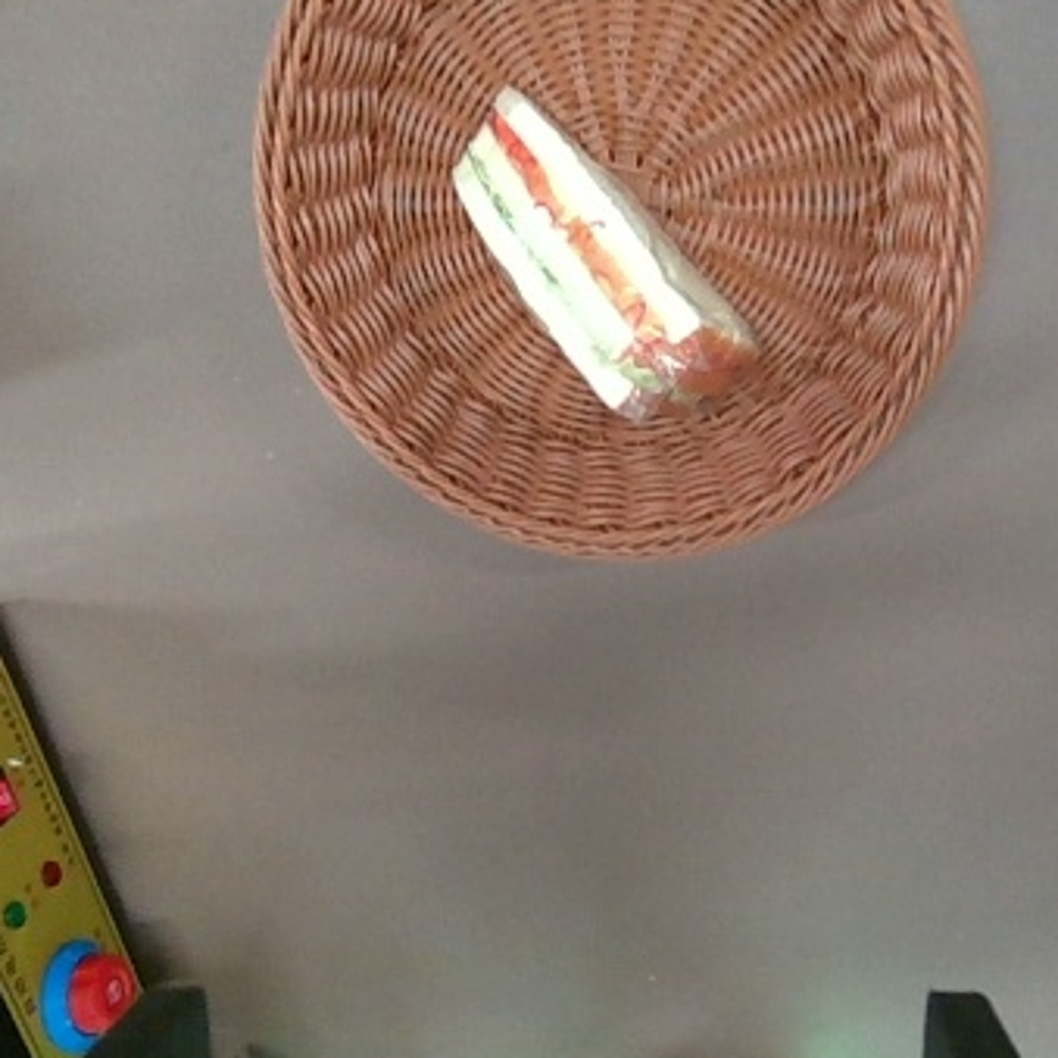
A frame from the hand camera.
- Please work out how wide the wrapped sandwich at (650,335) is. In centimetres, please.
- Approx. 5.5 cm.
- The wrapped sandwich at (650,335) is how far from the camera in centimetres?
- Approx. 43.4 cm.
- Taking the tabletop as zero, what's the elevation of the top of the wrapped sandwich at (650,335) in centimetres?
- Approx. 12.7 cm.
